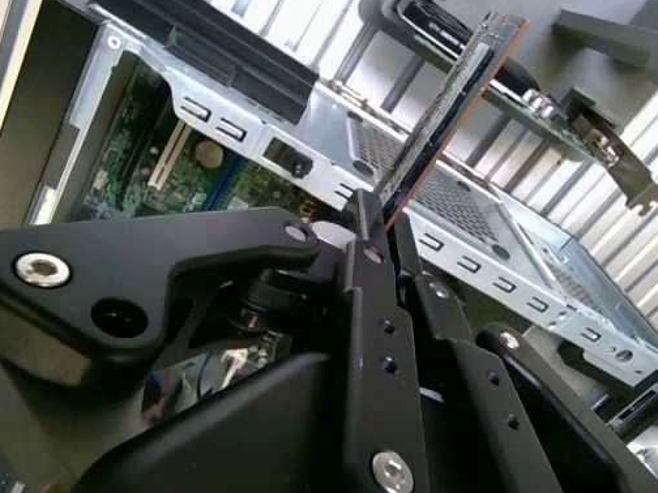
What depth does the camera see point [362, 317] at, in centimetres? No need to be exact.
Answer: Approximately 9 centimetres.
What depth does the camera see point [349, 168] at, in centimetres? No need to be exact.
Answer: Approximately 22 centimetres.
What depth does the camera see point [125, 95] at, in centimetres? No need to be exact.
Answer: Approximately 35 centimetres.
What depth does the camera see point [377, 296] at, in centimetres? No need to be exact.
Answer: Approximately 10 centimetres.
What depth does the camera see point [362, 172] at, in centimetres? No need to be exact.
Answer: Approximately 22 centimetres.
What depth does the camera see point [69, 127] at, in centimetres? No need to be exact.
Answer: Approximately 21 centimetres.
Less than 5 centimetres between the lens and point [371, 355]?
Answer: No.
